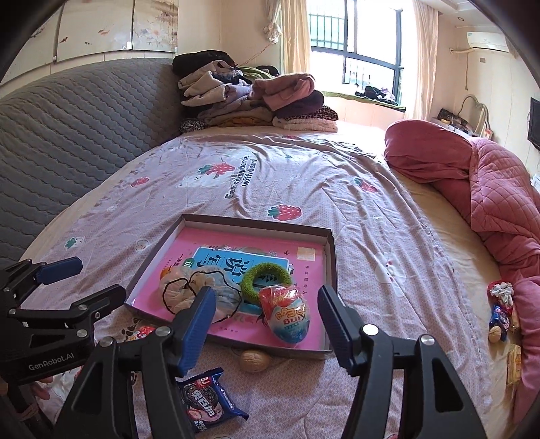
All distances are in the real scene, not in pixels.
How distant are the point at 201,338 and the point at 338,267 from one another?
0.294m

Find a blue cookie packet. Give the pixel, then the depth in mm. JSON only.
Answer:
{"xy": [209, 400], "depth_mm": 159}

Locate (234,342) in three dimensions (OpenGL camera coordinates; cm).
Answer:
(-3.9, -12.3, -21.6)

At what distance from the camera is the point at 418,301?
26.6 cm

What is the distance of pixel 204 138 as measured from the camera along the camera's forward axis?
86.6 centimetres

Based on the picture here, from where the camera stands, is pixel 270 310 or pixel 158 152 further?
pixel 158 152

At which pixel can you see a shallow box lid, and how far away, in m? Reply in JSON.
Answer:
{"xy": [332, 257], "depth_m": 0.320}

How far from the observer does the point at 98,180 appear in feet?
2.062

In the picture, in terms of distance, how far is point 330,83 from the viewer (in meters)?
2.279

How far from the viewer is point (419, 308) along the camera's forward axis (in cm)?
25.7

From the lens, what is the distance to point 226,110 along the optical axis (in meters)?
1.084

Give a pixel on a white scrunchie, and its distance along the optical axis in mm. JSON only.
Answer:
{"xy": [189, 290], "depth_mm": 252}

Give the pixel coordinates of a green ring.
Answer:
(265, 279)

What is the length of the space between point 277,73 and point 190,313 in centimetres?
277.7

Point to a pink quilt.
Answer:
(489, 189)

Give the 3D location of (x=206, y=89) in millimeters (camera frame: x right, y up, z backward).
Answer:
(-377, 895, -996)

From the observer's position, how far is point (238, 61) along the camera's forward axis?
6.091 ft

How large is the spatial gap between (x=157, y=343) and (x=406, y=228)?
0.505 metres

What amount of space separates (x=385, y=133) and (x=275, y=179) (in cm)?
58.0

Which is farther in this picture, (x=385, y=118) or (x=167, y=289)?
(x=385, y=118)

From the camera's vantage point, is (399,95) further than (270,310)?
Yes

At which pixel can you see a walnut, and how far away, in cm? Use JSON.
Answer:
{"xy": [255, 360], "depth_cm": 19.8}

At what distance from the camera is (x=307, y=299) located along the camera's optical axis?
0.286 meters
